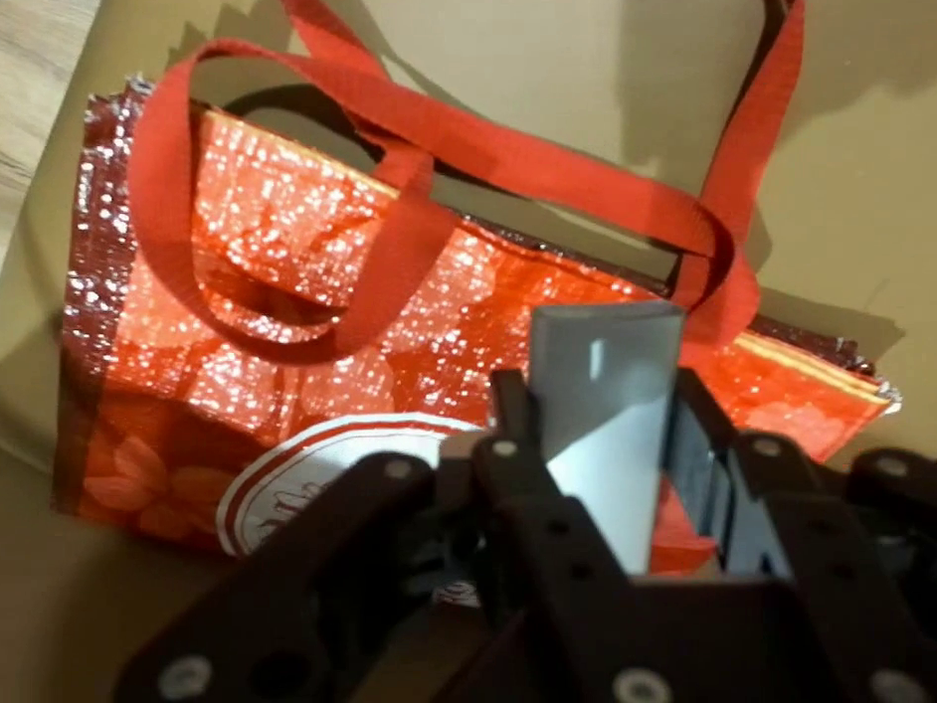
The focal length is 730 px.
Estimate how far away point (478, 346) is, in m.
0.270
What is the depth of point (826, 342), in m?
0.299
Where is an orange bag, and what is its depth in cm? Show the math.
Pixel: (298, 313)
Endpoints: (67, 303), (756, 186)
Size in the image = √((756 − 67)² + (303 − 186)²) = 699 px
Real size ≈ 25.1 cm
Depth = focal length × real size ÷ size in the image = 730 × 25.1 ÷ 699 = 26.2 cm
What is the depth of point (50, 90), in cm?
68.2
